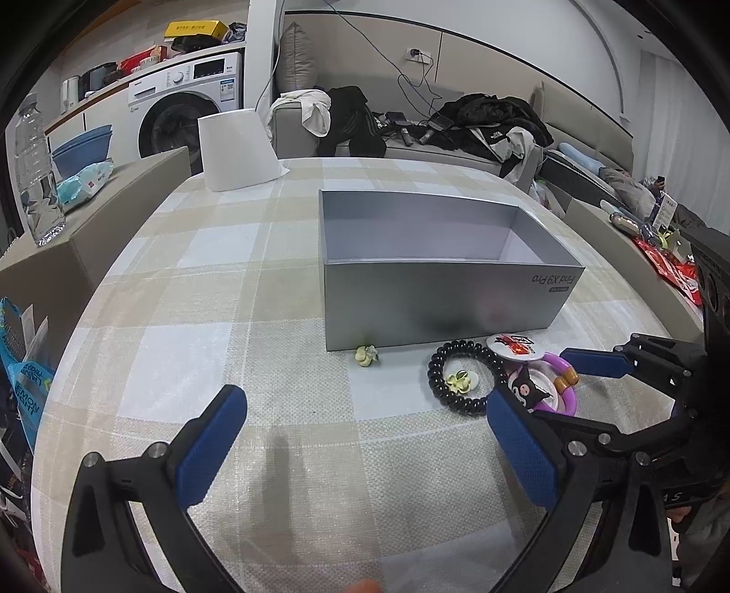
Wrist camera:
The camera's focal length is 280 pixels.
Is the camera more than 200 millimeters away from point [190, 349]? Answer in JSON. -> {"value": false}
Let me check the distance from the grey box at [438, 297] to the checked tablecloth at [274, 292]. Report lengths in millimetres. Answer in JSON. -> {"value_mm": 119}
I wonder if the checked tablecloth at [274, 292] is further away from the camera than the grey box at [438, 297]. Answer in JSON. -> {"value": true}
Check whether point [436, 371] lies at a greater depth than point [379, 273]. Answer in JSON. -> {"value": true}
What is the depth value of point [334, 415], in millimetres? Answer in JSON. -> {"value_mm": 138}
In this picture, how far from the camera is point [192, 269], in millimetres? Answer in JSON. -> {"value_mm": 213}
